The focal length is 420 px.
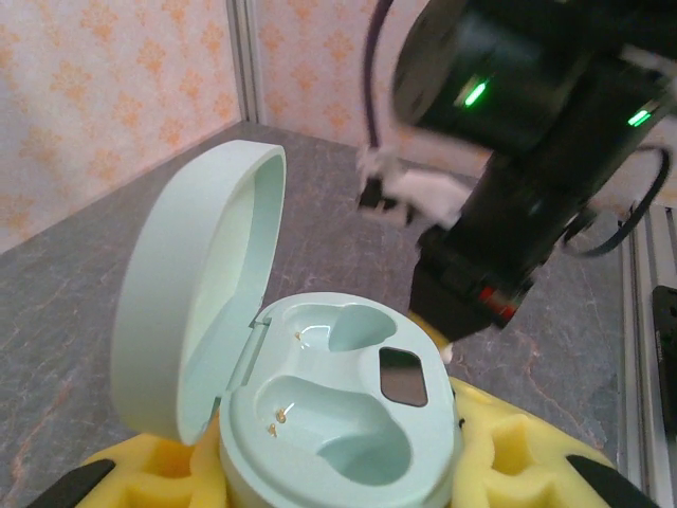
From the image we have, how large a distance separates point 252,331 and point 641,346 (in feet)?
1.599

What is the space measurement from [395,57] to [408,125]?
1.919ft

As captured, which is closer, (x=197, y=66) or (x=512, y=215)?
(x=512, y=215)

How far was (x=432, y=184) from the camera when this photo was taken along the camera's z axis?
26.9 centimetres

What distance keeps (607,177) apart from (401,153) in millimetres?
601

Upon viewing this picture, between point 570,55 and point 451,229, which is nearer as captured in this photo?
point 570,55

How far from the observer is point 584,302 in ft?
1.564

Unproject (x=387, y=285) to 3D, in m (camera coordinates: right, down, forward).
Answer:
(0.064, 0.036, 0.493)

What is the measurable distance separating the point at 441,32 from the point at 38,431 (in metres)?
0.421

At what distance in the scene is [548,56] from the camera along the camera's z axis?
0.544 feet

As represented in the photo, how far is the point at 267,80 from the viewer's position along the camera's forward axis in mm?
842

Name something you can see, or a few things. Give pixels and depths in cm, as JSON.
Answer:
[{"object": "lid", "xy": [191, 307], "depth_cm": 5.1}, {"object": "open mint case", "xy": [339, 424], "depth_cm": 7.0}]

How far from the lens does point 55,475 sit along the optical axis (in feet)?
1.059

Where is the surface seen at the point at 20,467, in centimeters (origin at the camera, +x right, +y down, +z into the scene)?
(-24.8, 16.8, 32.7)

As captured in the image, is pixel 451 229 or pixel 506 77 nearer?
pixel 506 77

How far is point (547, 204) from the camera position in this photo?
21.4 centimetres

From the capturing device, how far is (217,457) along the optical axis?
6.4cm

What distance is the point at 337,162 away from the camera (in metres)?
0.727
